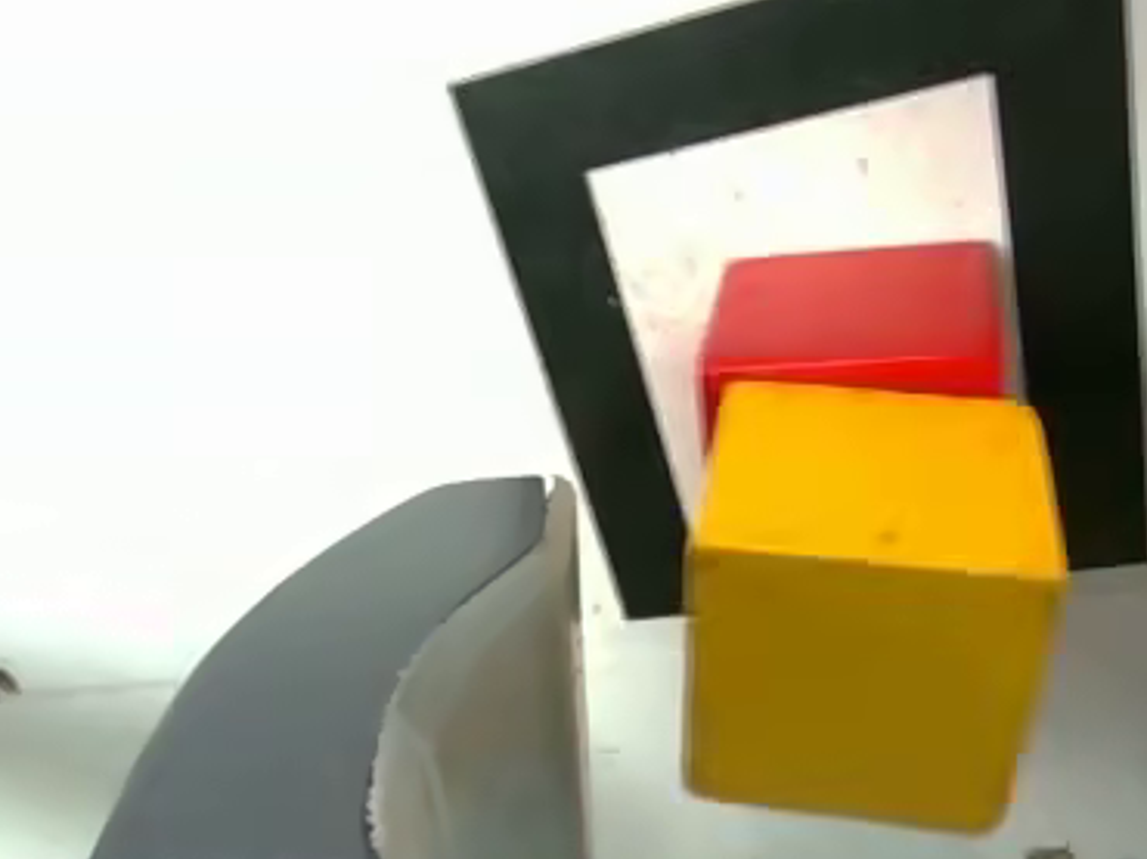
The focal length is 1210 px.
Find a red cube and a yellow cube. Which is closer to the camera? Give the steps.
Red cube: pixel (863, 317), depth ~ 17.1 cm
Yellow cube: pixel (875, 556), depth ~ 13.4 cm
Depths: 13.4 < 17.1
Closer: yellow cube
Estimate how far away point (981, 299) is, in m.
0.17
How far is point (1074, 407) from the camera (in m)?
0.20
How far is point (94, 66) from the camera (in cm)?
20.1
